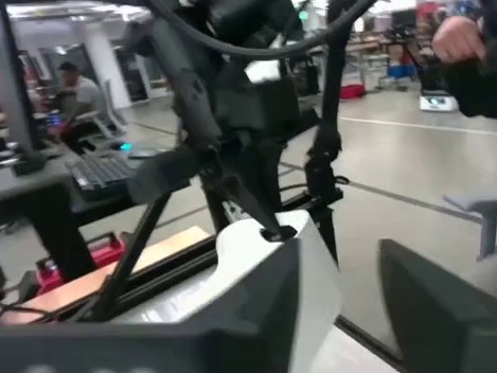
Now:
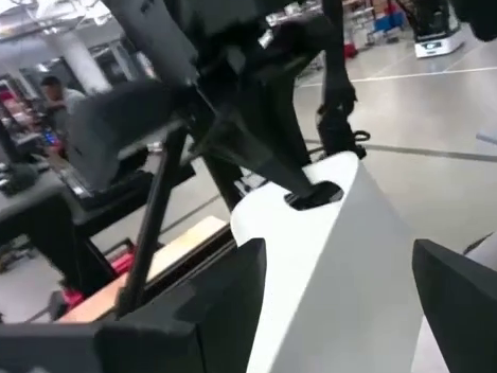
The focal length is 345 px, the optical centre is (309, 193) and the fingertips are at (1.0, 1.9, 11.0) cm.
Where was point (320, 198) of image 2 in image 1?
[284, 236]
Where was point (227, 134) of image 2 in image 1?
[229, 182]
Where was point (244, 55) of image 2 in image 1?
[250, 138]
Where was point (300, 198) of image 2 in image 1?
[270, 233]
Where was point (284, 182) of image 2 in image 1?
[261, 221]
